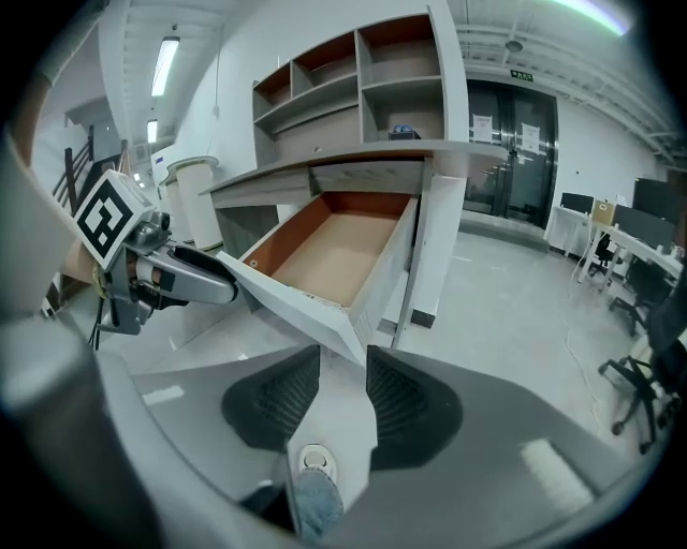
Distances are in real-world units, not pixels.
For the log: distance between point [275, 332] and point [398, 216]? roughly 30.3 in
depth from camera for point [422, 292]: roughly 27.5 in
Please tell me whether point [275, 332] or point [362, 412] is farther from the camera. point [275, 332]
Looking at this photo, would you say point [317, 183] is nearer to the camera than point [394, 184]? no
